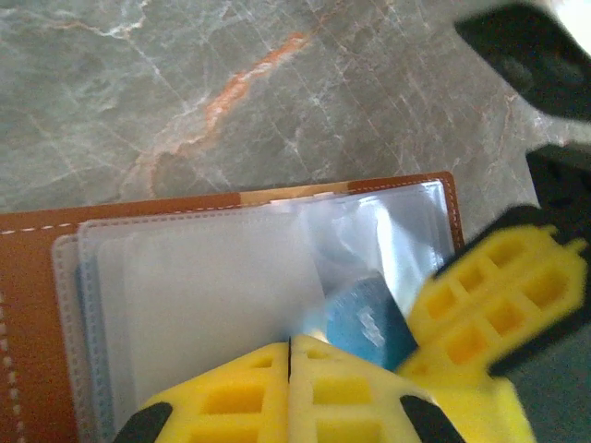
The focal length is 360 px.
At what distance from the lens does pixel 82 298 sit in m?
0.078

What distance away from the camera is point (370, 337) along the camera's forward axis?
109 millimetres

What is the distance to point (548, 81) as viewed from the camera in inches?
3.40

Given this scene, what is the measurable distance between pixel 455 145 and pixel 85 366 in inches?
6.87

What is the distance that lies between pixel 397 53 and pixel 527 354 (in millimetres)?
130

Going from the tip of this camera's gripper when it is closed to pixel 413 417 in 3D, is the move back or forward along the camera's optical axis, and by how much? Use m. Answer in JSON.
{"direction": "back", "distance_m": 0.037}

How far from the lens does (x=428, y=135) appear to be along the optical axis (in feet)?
0.541

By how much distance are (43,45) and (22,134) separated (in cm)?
2.1

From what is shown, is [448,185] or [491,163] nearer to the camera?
[448,185]

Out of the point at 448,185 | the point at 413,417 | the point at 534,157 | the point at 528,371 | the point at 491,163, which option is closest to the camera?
the point at 413,417

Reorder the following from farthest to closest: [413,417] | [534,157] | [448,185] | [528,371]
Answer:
[448,185] → [534,157] → [528,371] → [413,417]

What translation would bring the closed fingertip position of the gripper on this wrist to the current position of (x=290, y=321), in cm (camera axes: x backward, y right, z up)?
(-0.7, -0.1, 0.7)

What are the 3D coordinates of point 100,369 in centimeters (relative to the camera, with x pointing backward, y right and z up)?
(-7.8, -4.1, -3.2)

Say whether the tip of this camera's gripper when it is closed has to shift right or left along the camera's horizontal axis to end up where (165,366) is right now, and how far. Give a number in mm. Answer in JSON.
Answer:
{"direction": "left", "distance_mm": 30}

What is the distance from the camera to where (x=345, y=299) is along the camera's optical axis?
0.108m

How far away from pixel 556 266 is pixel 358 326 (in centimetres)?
5.3

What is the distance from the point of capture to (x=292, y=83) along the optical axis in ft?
0.400

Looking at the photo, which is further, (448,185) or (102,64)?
(448,185)

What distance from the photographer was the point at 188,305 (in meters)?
0.088

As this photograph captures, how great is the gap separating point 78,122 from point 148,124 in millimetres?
16

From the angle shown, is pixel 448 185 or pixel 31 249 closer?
pixel 31 249

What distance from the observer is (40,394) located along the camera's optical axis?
2.82 inches

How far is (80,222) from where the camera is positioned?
3.16 inches

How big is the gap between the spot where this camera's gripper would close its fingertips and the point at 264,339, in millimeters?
9

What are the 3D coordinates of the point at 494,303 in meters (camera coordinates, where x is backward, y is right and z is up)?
(-0.095, 0.054, -0.021)

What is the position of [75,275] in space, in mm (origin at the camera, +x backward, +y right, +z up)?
(-78, -47, -11)

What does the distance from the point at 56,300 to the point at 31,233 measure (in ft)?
0.049
